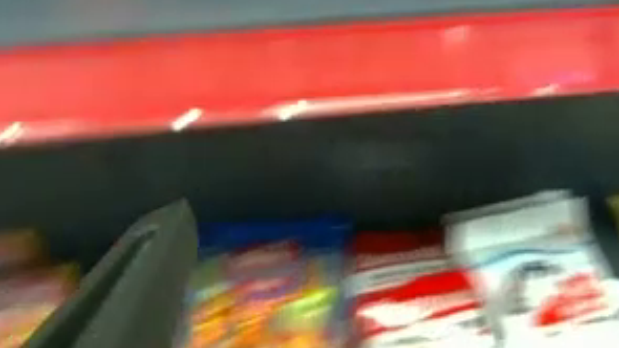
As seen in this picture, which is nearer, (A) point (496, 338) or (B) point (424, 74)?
(B) point (424, 74)

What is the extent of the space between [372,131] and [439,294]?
184 mm

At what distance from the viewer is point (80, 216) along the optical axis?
77.5 centimetres

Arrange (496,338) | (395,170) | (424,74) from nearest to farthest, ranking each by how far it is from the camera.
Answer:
(424,74) < (496,338) < (395,170)

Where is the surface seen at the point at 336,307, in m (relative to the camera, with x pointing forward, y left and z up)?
(0.675, -0.028, -0.132)

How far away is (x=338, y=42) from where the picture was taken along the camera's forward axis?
0.322m

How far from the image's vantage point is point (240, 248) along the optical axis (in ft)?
2.453

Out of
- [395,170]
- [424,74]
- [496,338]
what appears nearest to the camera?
[424,74]

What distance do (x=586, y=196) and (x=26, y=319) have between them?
2.042ft

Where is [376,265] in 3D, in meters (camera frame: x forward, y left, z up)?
(0.727, -0.073, -0.098)

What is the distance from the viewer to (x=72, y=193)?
75.9 centimetres

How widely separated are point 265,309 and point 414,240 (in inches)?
7.31

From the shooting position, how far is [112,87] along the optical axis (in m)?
0.330

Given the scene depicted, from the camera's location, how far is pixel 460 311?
2.079 feet

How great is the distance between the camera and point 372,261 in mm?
734

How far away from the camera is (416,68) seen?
1.056 feet

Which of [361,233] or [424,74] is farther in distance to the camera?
[361,233]

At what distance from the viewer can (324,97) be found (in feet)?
1.069

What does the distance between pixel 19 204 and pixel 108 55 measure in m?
0.493

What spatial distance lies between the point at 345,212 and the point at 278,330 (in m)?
0.177

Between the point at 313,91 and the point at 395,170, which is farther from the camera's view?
the point at 395,170

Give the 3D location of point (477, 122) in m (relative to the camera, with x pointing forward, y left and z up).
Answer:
(0.719, -0.178, 0.054)

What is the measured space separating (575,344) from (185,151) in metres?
0.431
